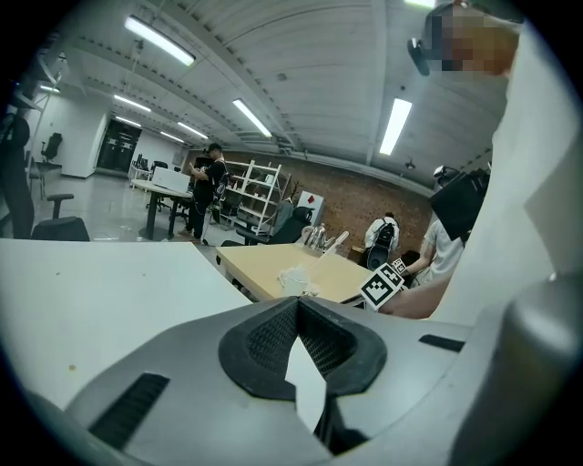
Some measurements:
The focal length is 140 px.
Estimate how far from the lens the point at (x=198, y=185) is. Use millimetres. 1677 millimetres.
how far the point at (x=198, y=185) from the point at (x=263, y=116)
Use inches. 93.0 inches.
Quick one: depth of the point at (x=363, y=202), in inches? 127.5 inches.
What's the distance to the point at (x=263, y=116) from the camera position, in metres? 2.643 metres.
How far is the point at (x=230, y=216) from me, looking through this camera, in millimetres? 3273 millimetres.
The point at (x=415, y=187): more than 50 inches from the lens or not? Yes.
